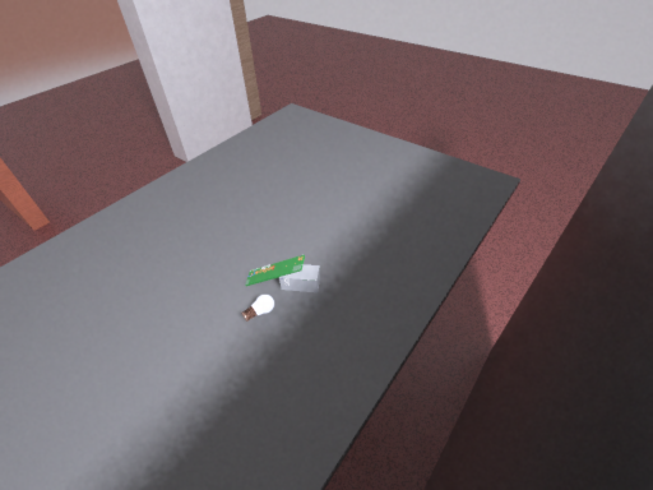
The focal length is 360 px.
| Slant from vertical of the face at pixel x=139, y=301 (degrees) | 90° |
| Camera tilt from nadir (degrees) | 44° |
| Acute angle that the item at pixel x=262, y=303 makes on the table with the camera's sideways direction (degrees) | 40° |
